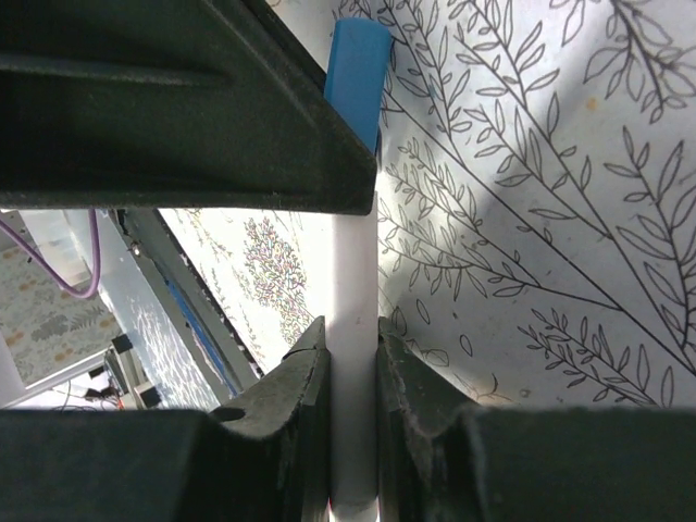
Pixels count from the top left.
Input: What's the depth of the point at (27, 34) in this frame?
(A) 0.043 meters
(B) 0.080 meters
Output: B
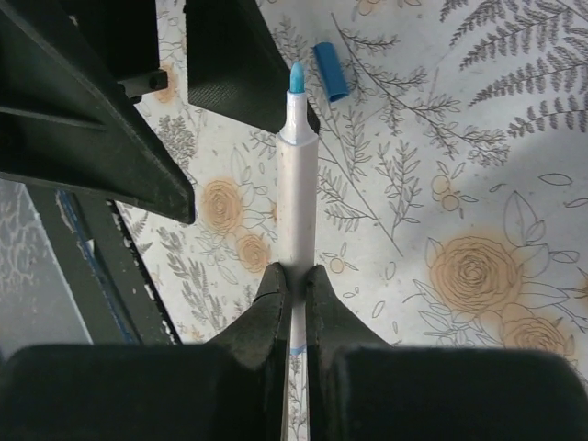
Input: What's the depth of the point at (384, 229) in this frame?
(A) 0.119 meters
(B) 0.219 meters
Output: B
